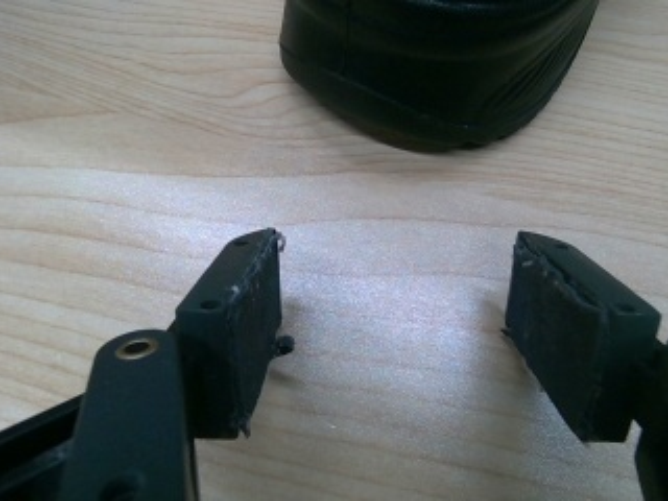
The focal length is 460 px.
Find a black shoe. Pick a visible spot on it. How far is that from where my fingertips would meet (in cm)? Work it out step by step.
Where the fingertips would meet: pixel (394, 276), depth ≈ 11.2 cm
Black shoe: pixel (441, 72), depth ≈ 11.3 cm
Ahead = object depth - fingertip depth = 11.3 - 11.2 = 0.1 cm
Right of the fingertips ≈ 1.2 cm
Down from the fingertips ≈ -5.1 cm
Straight-line distance = √(ahead² + right² + down²) = √(0.1² + 1.2² + (-5.1)²) = 5.2 cm
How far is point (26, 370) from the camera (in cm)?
10.2
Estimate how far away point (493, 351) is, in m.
0.105
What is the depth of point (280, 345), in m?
0.104
